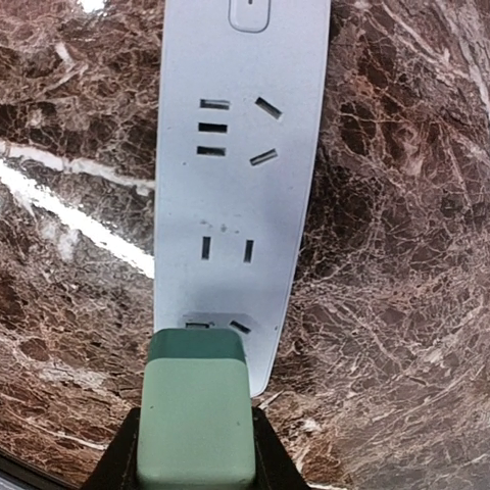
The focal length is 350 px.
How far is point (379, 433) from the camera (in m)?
0.183
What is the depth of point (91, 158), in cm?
12.0
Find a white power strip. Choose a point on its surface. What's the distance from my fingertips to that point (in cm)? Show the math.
Where the fingertips would meet: pixel (196, 423), depth ~ 9.4 cm
White power strip: pixel (242, 79), depth ~ 8.3 cm
Forward = object depth - fingertip depth = 8.3 - 9.4 = -1.1 cm
Right of the fingertips ~ 1.2 cm
Down from the fingertips ~ -9.5 cm
Distance = sqrt(forward**2 + right**2 + down**2) = sqrt((-1.1)**2 + 1.2**2 + (-9.5)**2) = 9.6 cm
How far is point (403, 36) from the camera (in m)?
0.096
